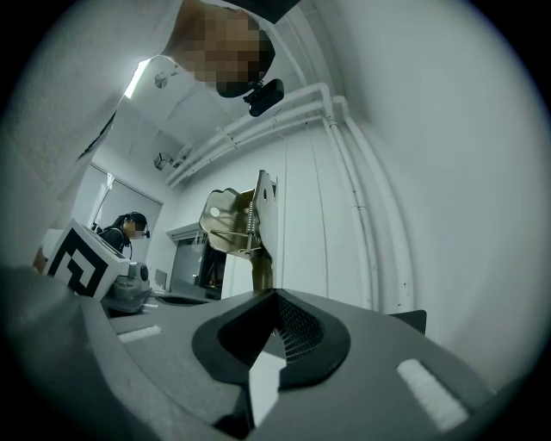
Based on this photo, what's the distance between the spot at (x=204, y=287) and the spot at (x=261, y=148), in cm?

209.7 centimeters

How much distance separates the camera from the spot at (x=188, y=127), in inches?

71.5 inches

